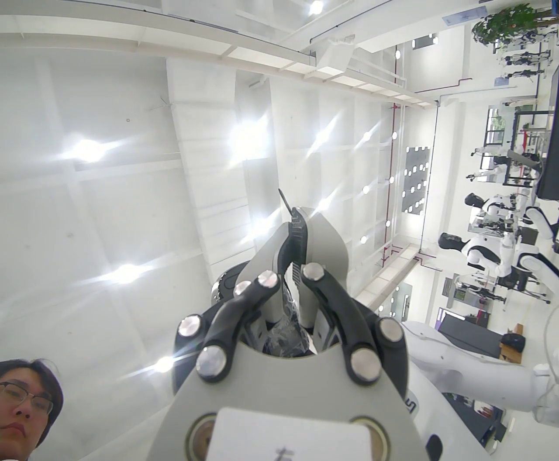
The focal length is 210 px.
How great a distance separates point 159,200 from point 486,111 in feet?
38.877

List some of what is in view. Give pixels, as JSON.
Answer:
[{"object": "thin black zip tie", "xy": [284, 199]}]

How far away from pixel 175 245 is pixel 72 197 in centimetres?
192.5

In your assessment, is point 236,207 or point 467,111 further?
point 467,111

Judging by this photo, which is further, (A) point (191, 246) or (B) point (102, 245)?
(A) point (191, 246)

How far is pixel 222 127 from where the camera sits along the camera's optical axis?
4.410 m

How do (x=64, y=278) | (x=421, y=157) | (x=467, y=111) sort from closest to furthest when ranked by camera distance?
(x=64, y=278) → (x=467, y=111) → (x=421, y=157)

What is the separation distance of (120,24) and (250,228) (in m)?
4.177

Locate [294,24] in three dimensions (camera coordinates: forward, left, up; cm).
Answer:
(522.6, -28.8, 502.0)

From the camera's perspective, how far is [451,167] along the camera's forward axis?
900.3 cm

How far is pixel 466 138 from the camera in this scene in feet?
27.921

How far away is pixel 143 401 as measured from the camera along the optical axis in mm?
4073

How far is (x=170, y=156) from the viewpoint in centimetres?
413.5

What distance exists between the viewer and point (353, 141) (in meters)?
7.784

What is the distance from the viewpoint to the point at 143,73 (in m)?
3.624

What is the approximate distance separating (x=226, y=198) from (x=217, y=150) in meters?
1.040

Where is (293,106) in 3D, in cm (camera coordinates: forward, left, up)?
(577.7, -31.1, 307.9)

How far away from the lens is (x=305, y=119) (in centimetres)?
612.1
